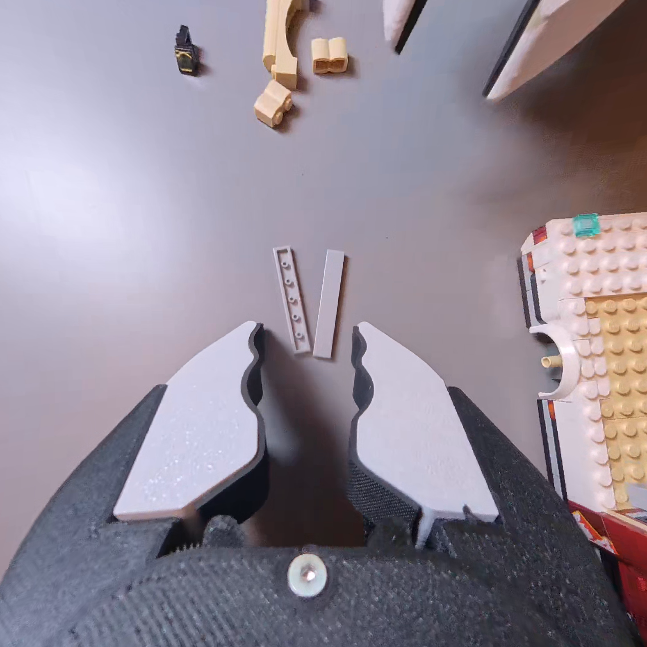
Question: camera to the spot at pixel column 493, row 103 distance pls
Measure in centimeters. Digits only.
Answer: 17.3

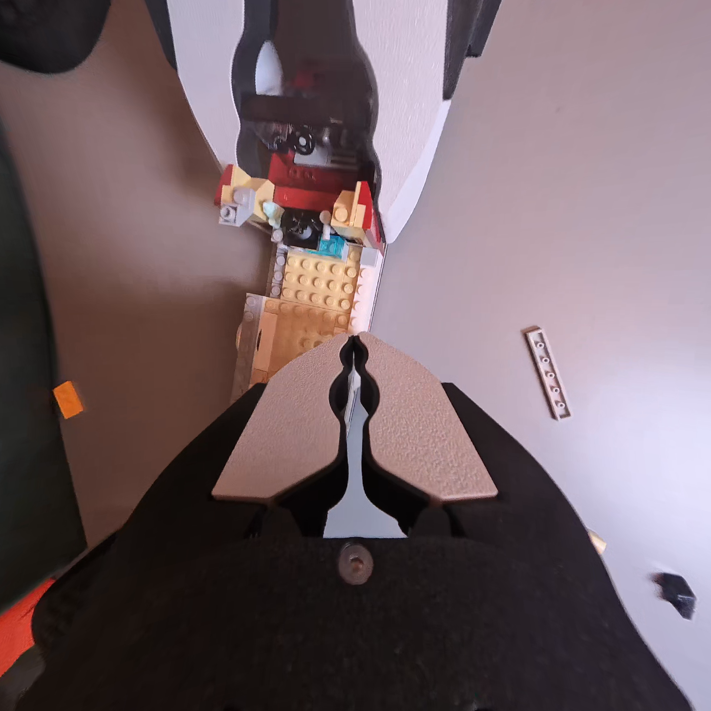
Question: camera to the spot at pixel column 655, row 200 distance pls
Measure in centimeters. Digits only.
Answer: 13.7

